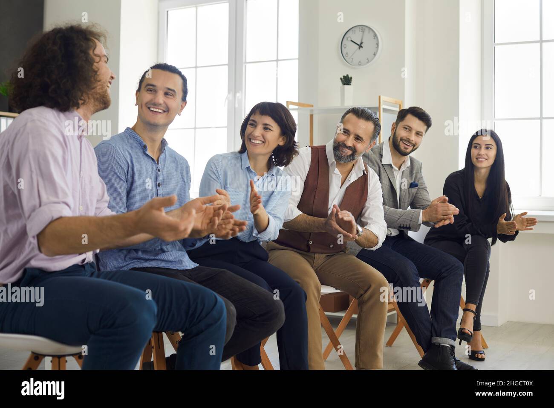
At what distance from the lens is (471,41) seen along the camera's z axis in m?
4.57

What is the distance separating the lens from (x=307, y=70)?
503 centimetres

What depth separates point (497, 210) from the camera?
3529 mm

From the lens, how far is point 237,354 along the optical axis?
2258 mm

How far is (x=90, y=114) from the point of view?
1.80 m

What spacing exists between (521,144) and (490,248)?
1276 millimetres

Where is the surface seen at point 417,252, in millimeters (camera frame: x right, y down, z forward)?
(797, 277, 3199)

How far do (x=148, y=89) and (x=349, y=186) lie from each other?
1.16m

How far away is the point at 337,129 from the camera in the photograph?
303cm

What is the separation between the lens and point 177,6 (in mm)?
5812

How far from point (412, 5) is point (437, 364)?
2.93 metres

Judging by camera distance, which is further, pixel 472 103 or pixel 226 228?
pixel 472 103

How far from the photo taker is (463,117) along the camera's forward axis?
4.46 meters

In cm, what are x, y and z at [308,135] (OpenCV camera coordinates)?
(27, -59, 482)

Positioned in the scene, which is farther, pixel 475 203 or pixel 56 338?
pixel 475 203

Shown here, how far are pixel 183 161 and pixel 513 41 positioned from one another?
3.45 m

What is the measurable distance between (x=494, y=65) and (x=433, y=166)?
104 centimetres

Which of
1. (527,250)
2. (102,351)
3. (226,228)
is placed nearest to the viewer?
(102,351)

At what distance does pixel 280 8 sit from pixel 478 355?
3583 mm

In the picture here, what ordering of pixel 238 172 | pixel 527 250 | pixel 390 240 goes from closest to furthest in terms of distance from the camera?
1. pixel 238 172
2. pixel 390 240
3. pixel 527 250

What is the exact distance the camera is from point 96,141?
5.61 meters

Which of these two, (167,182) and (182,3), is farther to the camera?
(182,3)

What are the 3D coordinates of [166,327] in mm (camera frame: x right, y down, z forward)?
(-341, 381, 1745)
